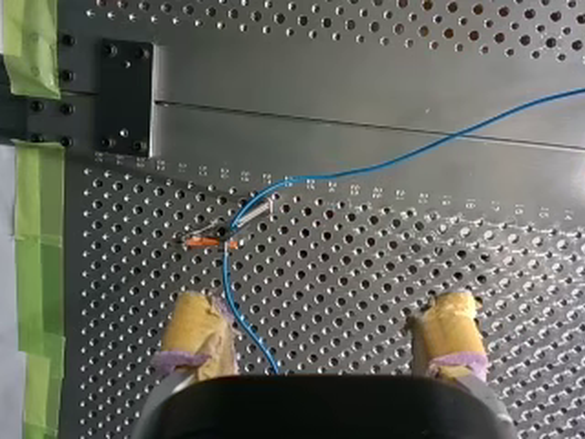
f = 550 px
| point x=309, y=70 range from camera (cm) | 47.1 |
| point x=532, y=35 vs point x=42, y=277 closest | point x=532, y=35 |
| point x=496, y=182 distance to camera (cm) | 45.8 |
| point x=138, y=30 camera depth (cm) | 49.3 |
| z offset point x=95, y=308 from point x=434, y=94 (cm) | 9.5 |
